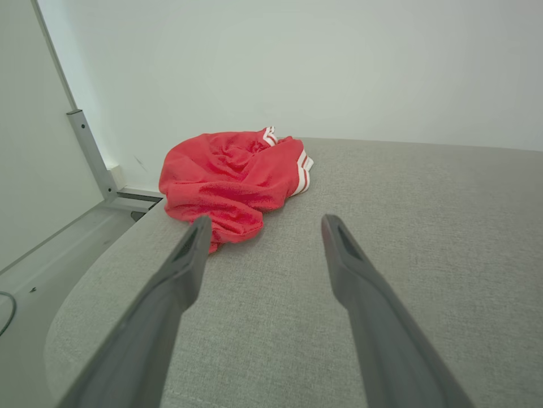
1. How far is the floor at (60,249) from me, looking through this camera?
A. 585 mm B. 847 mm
B
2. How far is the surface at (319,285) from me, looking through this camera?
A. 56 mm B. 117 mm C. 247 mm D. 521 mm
C
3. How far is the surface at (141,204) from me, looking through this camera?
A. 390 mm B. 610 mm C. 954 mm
C
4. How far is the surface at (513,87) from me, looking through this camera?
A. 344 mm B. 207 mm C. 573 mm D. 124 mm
C
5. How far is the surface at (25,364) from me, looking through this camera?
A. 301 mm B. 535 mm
B
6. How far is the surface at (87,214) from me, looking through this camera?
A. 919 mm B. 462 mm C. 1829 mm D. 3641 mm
A
